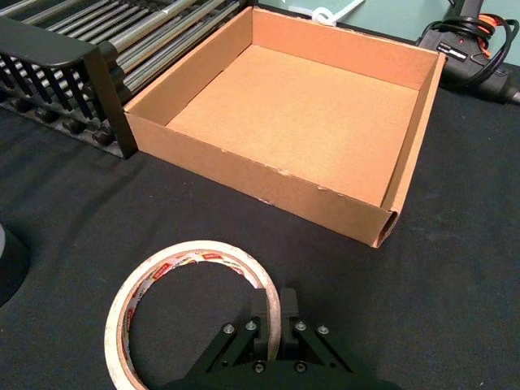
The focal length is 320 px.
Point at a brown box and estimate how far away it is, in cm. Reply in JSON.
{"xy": [302, 114], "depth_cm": 28.6}
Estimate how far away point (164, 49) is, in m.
0.253
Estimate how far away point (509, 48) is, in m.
0.272
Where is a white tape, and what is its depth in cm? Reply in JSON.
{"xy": [179, 255], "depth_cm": 19.3}
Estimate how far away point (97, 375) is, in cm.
16.0
